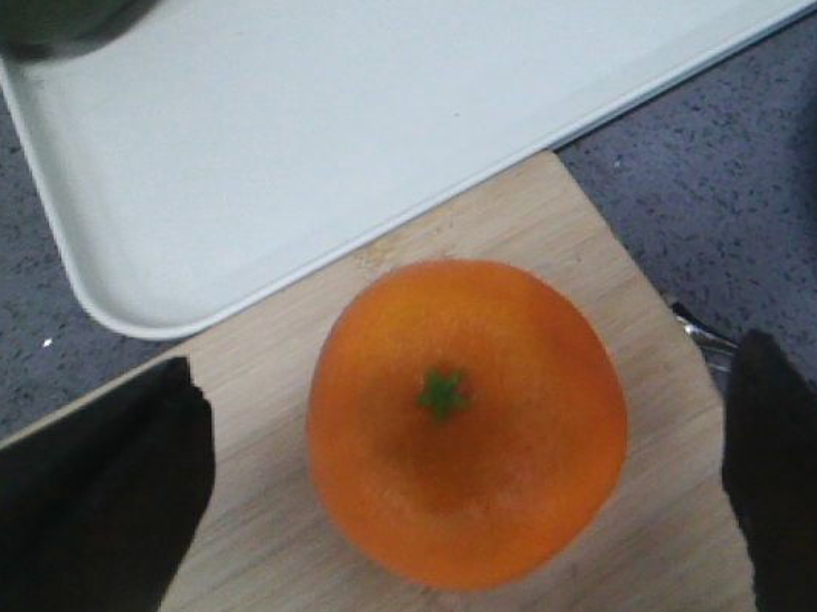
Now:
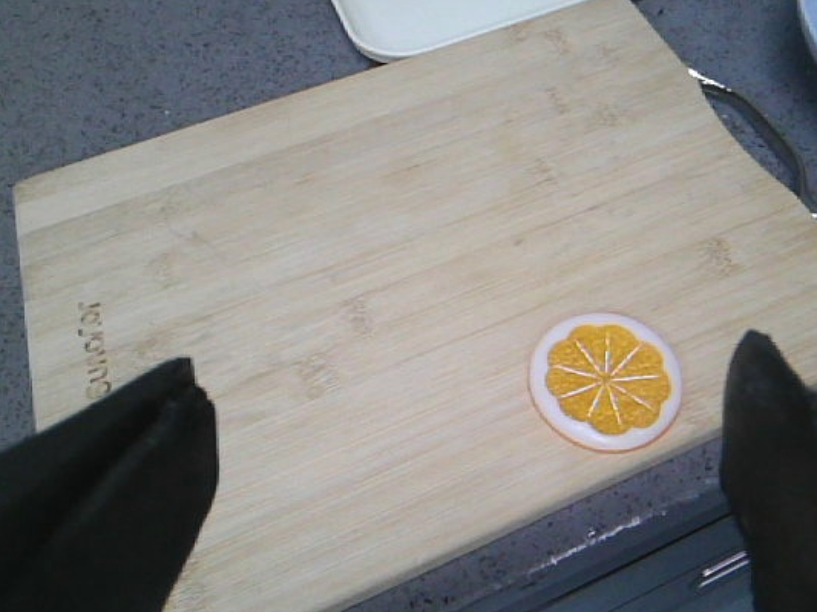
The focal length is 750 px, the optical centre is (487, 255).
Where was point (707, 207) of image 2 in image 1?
out of view
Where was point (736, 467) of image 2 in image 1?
on the gripper
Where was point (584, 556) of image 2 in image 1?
out of view
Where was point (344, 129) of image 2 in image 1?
hidden
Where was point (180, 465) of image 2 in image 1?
on the gripper
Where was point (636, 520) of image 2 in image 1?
out of view
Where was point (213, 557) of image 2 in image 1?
out of view
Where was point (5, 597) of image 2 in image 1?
on the gripper
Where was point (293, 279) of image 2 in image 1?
out of view
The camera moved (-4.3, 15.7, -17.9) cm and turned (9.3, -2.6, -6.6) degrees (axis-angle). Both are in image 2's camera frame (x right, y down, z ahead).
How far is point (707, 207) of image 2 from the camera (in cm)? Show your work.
In image 1: out of view, so can't triangulate
Depth ~ 33.8 cm
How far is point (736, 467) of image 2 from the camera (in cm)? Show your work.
In image 1: it moves with the camera, so can't triangulate
Depth ~ 10.3 cm
